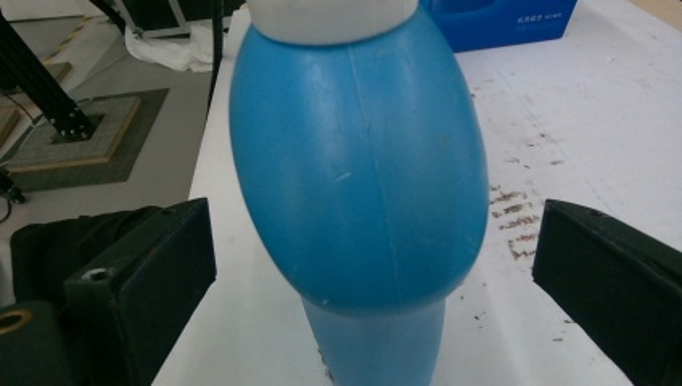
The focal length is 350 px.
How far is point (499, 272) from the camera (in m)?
0.211
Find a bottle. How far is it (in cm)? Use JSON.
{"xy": [362, 176], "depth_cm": 6.0}
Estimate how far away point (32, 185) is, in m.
1.292
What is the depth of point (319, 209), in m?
0.063
